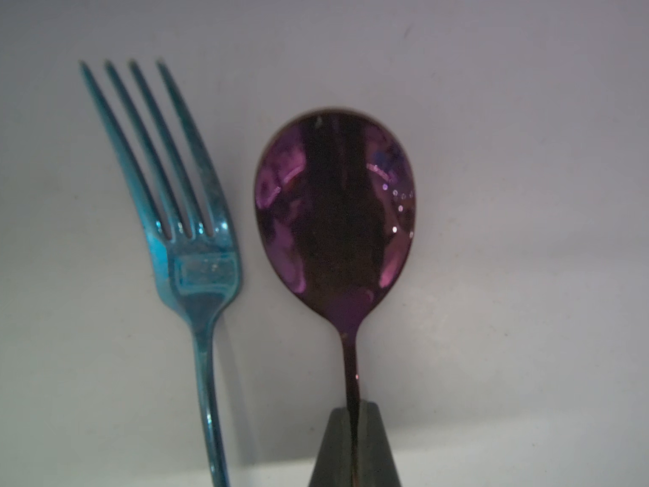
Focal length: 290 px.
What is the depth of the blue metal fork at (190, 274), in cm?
7.3
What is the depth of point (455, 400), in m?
0.093
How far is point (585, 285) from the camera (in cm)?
8.6
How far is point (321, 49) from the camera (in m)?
0.067
